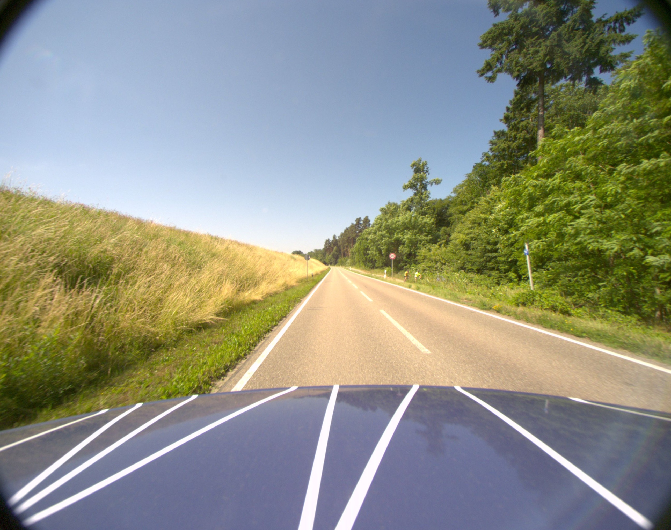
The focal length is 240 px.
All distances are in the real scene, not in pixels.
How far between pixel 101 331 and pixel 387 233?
38.0 metres

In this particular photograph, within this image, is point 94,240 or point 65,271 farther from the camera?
point 94,240

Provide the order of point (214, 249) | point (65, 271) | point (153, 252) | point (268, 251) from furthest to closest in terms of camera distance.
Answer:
point (268, 251) → point (214, 249) → point (153, 252) → point (65, 271)

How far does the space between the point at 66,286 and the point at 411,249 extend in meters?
36.0

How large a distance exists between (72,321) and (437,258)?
31621 millimetres

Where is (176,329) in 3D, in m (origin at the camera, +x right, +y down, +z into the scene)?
(-3.85, 1.48, 5.67)

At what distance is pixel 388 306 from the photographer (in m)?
9.14

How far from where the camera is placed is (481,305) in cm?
789

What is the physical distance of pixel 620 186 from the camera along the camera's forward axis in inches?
270

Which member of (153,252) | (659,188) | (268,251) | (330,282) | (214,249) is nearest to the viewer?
(659,188)

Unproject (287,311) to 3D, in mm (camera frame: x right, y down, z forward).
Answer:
(-1804, 1608, 8567)

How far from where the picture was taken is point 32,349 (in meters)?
3.10

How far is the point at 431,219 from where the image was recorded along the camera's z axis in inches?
1558

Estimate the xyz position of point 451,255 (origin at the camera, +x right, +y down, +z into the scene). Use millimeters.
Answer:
(13965, -1451, 28687)

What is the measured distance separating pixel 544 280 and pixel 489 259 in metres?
13.6

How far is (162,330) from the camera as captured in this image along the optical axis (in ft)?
17.0

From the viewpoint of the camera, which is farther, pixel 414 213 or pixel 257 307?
pixel 414 213

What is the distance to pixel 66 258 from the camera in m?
5.88

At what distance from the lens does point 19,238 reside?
17.0 feet

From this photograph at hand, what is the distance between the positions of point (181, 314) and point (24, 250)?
3.23 metres

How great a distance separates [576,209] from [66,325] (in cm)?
1293

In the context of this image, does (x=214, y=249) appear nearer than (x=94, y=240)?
No

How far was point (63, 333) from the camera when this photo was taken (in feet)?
11.6
